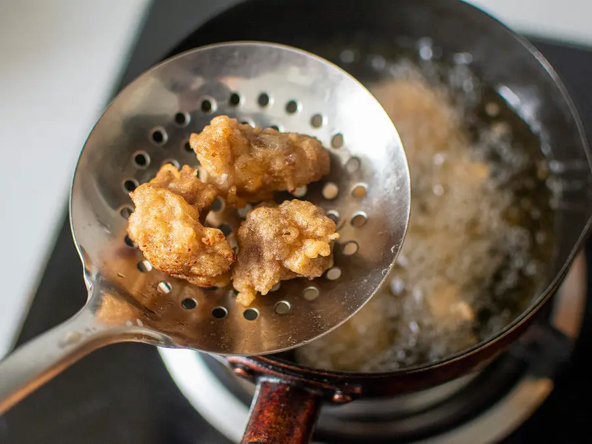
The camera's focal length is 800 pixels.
Q1. How much does the fried food piece seen at (256, 159) measure along its longest side? Give it in centimetres. A rough figure will do.
A1. 5

Q2. Is the fried food piece seen at (256, 159) more than 4.9 cm wide, edge to edge? Answer yes or no.
A2. no

Q3. What's the camera's distance to the fried food piece seen at (256, 159)? Give it in centimetres. A rough figure will do.
A3. 27

